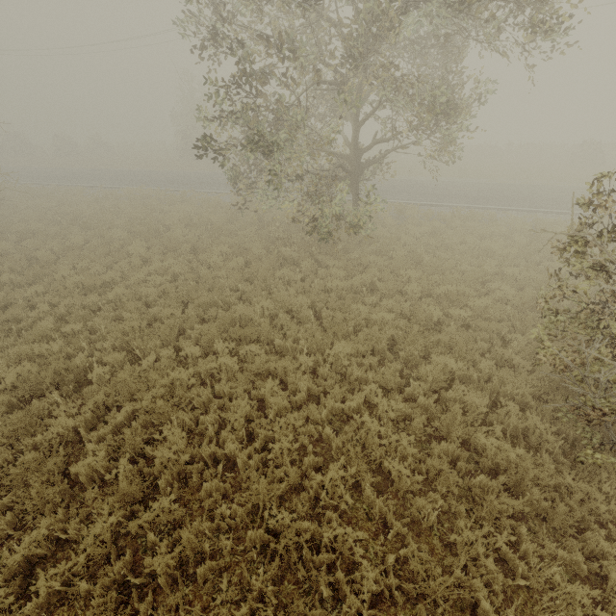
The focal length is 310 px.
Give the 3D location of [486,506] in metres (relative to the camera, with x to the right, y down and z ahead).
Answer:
(2.51, 2.79, 4.32)

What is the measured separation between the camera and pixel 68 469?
5125 millimetres

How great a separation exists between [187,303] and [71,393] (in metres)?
3.82

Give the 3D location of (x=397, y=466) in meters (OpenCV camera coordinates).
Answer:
(1.28, 2.28, 4.43)

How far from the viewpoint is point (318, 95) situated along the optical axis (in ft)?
42.3

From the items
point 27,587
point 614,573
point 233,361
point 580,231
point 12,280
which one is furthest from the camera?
point 12,280

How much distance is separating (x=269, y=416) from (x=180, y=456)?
5.13ft

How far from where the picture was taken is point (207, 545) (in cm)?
399

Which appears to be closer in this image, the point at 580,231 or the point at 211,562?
the point at 211,562

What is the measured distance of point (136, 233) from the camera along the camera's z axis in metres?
14.1

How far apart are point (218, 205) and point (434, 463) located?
16799 millimetres

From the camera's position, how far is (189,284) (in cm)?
1022

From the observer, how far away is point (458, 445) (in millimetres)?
4984

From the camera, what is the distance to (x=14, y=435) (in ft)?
16.8

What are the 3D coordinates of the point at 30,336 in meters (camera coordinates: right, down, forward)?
(-6.47, 0.66, 7.17)

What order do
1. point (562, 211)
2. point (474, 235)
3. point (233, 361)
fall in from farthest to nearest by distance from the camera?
point (562, 211) → point (474, 235) → point (233, 361)

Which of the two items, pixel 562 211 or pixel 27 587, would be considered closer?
pixel 27 587

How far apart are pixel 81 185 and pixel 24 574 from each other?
91.3 feet

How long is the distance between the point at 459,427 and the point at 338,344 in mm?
2731

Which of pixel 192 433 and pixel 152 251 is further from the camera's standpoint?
pixel 152 251

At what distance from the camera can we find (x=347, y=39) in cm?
780
